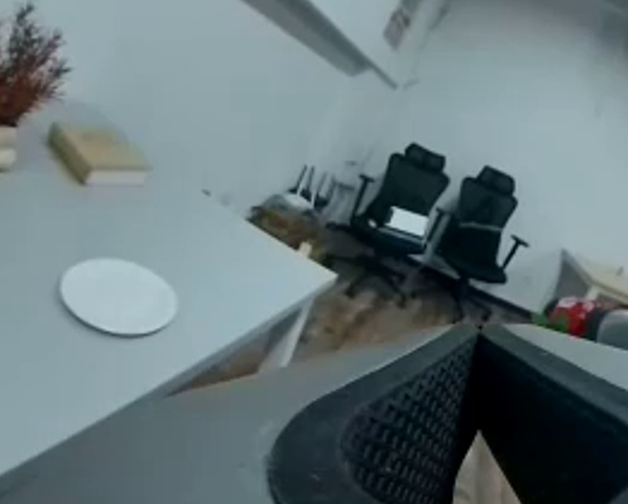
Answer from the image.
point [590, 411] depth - 6 centimeters
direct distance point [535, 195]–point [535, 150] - 41 centimeters
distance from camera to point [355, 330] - 216 centimeters
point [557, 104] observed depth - 242 centimeters
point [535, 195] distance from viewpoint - 268 centimeters
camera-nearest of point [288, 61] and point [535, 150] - Point [288, 61]
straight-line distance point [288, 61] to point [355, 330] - 154 centimeters
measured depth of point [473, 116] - 278 centimeters
